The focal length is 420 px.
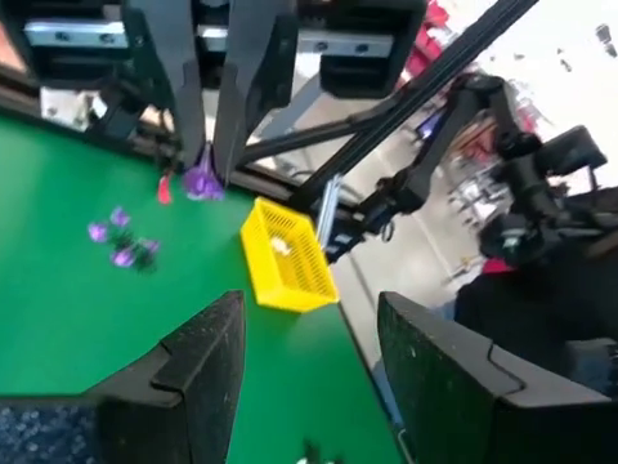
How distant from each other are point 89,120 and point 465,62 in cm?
52.3

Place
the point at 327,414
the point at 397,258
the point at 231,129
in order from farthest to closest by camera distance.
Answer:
the point at 397,258 > the point at 327,414 > the point at 231,129

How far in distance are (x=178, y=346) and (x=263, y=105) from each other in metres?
0.140

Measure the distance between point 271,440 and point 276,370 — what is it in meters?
0.083

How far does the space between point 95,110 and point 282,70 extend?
40.0cm

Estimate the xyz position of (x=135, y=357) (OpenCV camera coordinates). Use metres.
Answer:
(-0.160, 0.116, 0.370)

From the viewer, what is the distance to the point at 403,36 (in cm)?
19.7

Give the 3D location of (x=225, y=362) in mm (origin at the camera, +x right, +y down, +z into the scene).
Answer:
(-16, 26, 80)

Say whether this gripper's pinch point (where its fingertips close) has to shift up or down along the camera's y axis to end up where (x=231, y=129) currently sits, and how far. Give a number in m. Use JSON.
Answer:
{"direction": "up", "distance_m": 0.060}

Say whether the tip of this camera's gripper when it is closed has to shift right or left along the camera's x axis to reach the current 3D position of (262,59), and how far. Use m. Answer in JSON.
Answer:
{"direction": "left", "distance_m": 0.021}

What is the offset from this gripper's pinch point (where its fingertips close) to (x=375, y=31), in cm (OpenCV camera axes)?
(3.0, -11.6, 9.3)

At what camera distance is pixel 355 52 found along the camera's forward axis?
20.5 centimetres

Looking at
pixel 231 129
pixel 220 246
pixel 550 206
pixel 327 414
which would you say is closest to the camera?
pixel 231 129

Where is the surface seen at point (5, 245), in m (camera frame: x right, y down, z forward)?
(-0.266, 0.012, 0.343)

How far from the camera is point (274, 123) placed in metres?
0.656

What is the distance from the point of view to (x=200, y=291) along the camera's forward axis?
477 mm

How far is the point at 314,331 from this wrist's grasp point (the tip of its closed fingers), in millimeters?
497

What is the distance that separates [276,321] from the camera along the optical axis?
1.779 ft

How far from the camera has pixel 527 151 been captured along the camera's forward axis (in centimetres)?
51.5

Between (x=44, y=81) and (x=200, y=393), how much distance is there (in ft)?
0.643

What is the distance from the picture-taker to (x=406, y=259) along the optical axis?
11.259 ft

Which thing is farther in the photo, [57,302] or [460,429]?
[57,302]

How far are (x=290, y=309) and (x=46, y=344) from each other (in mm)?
320

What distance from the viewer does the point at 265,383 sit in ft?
1.528

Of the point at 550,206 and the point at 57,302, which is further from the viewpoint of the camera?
the point at 550,206

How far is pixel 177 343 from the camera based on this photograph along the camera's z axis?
0.238ft

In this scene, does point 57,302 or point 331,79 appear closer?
point 331,79
